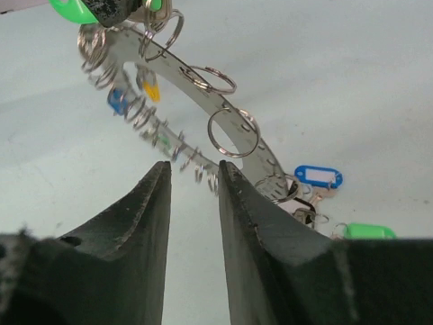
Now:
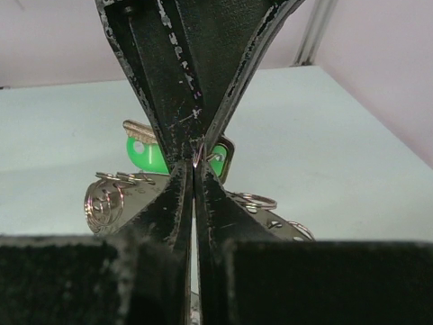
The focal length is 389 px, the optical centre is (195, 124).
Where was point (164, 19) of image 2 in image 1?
moved
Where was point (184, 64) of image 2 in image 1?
moved
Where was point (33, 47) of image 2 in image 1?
out of view
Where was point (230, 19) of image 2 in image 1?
moved
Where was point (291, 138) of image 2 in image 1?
[326, 22]
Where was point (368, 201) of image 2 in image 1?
[421, 84]
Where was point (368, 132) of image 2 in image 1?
[423, 3]
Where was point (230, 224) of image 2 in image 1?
on the gripper
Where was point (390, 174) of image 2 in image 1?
out of view
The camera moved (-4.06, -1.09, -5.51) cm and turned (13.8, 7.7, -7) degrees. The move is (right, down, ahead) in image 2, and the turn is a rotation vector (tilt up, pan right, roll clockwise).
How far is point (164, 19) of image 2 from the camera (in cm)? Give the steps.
In image 1: it moved, so can't triangulate
Depth ≈ 13.8 cm
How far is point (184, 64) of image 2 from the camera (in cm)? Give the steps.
In image 1: it moved, so can't triangulate
Depth ≈ 14.5 cm
